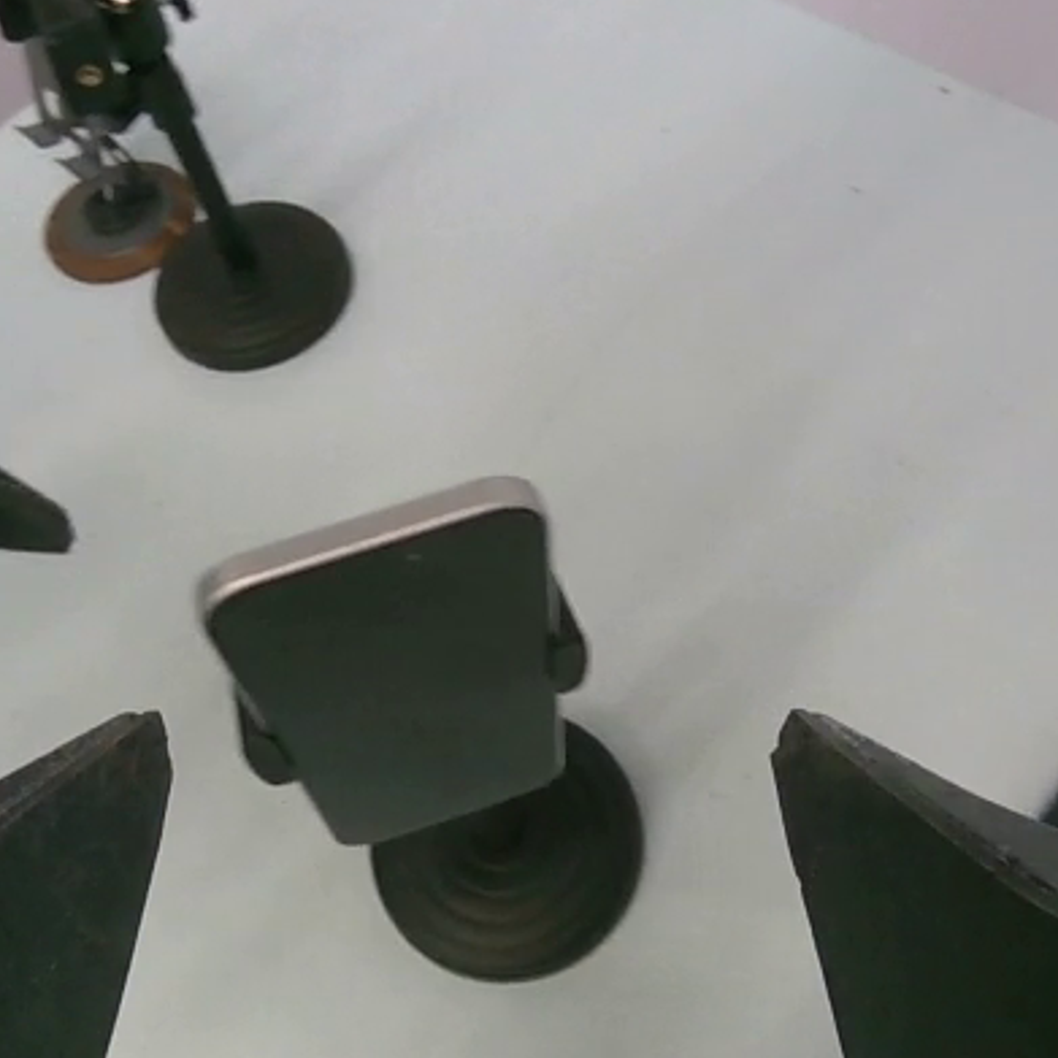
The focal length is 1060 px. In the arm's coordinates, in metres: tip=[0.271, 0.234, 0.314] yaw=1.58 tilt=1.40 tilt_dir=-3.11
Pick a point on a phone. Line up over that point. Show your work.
Phone: at (385, 639)
Going straight down, the gripper lands at: (579, 1029)
Gap right in the image ≈ -0.026 m
Gap up in the image ≈ 0.044 m
Image right, in the arm's axes = (cos(yaw), sin(yaw)) = (cos(1.58), sin(1.58)) = (-0.009, 1.000)
Image up, in the arm's axes = (-sin(yaw), cos(yaw)) = (-1.000, -0.009)
Move = gap right × image right + gap up × image up = -0.026 × (-0.009, 1.000) + 0.044 × (-1.000, -0.009) = (-0.044, -0.026) m
Target = tip + move = (0.271, 0.234) + (-0.044, -0.026) = (0.227, 0.208) m
Length of the move = √((-0.044)² + (-0.026)²) = 0.051 m
Lined up before moving (within 0.02 m)? 0.051 ≥ 0.02, so no
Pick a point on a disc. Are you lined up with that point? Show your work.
Disc: at (510, 891)
Going straight down, the gripper lands at: (579, 1029)
Gap right in the image ≈ -0.024 m
Gap up in the image ≈ 0.049 m
Image right, in the arm's axes = (cos(yaw), sin(yaw)) = (cos(1.58), sin(1.58)) = (-0.009, 1.000)
Image up, in the arm's axes = (-sin(yaw), cos(yaw)) = (-1.000, -0.009)
Move = gap right × image right + gap up × image up = -0.024 × (-0.009, 1.000) + 0.049 × (-1.000, -0.009) = (-0.049, -0.024) m
Target = tip + move = (0.271, 0.234) + (-0.049, -0.024) = (0.222, 0.210) m
Length of the move = √((-0.049)² + (-0.024)²) = 0.055 m
Lined up (within 0.02 m)? 0.055 ≥ 0.02, so no
